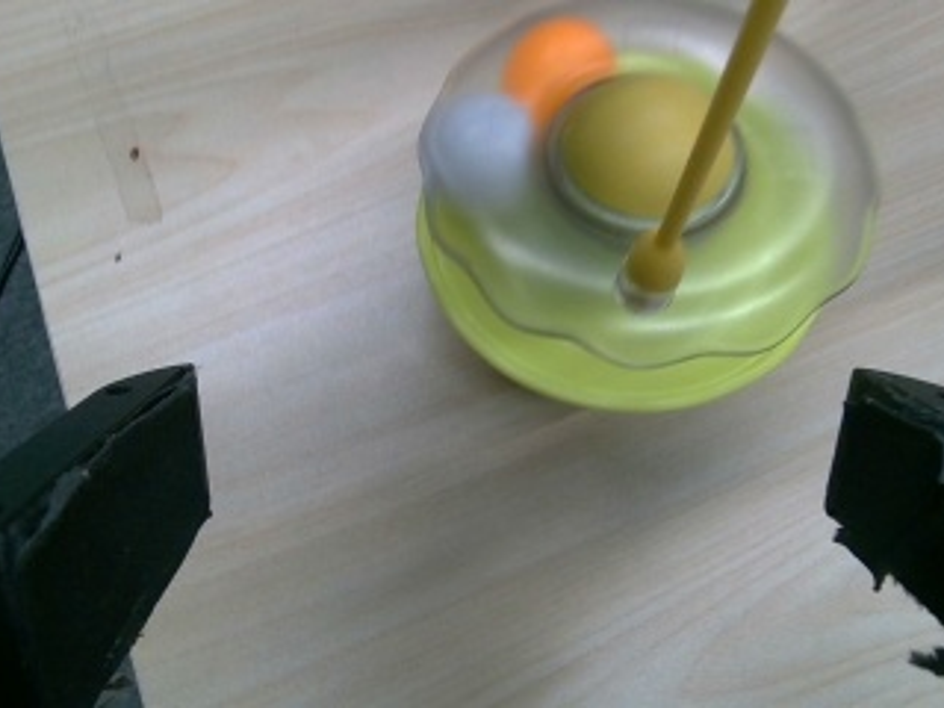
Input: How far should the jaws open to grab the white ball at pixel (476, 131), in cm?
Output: The span of the white ball at pixel (476, 131) from edge to edge is 2.1 centimeters.
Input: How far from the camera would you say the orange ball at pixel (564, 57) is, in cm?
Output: The camera sees the orange ball at pixel (564, 57) at a depth of 13.1 centimeters.
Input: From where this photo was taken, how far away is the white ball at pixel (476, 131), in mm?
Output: From where the picture was taken, the white ball at pixel (476, 131) is about 126 millimeters away.
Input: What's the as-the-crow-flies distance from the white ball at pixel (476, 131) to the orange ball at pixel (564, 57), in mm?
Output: Between the white ball at pixel (476, 131) and the orange ball at pixel (564, 57), the distance is 25 millimeters.
